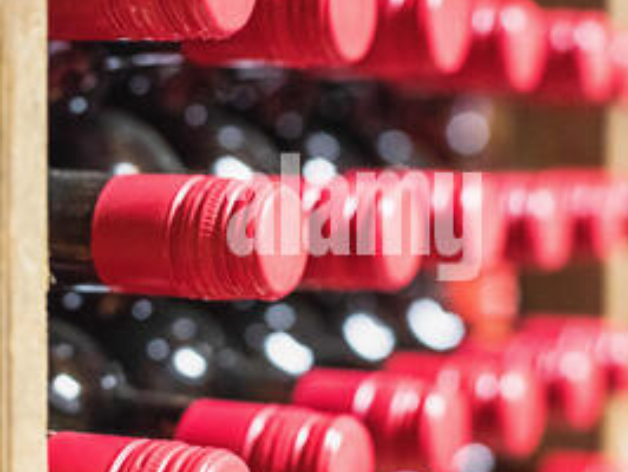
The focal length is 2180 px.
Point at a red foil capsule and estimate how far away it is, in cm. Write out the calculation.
Position in the image: (199, 237)
Edge pixels: (93, 232), (303, 241)
Size in pixels = √((303 − 93)² + (241 − 232)²) = 210 px
Physical size ≈ 5.0 cm
Distance from the camera = focal length × physical size / size in pixels = 2180 × 5.0 / 210 = 51.9 cm
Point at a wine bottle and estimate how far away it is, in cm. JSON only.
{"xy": [251, 433], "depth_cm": 56.4}
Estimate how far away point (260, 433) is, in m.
0.565
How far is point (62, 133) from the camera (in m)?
0.573
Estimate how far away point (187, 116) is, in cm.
63.0
